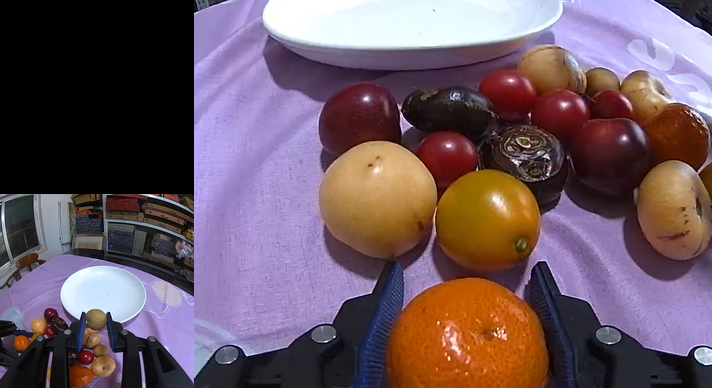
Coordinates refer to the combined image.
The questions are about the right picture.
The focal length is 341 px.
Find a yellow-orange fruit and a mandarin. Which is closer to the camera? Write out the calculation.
Yellow-orange fruit: at (487, 219), depth ≈ 10.9 cm
Mandarin: at (466, 355), depth ≈ 7.4 cm
Comparison: 7.4 < 10.9
Answer: mandarin
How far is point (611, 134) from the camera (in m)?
0.144
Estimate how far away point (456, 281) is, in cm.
9.5
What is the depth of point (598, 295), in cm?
12.7
